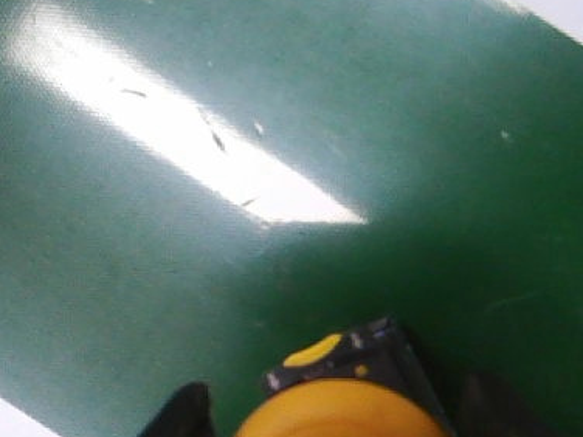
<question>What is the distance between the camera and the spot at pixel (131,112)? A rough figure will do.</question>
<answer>19 cm</answer>
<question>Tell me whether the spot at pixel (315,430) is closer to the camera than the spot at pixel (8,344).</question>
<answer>yep</answer>
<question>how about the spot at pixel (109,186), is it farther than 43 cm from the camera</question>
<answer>nope</answer>
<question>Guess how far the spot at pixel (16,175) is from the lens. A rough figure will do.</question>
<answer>19 cm</answer>
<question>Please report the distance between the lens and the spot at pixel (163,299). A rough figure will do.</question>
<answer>19 cm</answer>
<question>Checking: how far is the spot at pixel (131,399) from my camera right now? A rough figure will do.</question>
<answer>19 cm</answer>
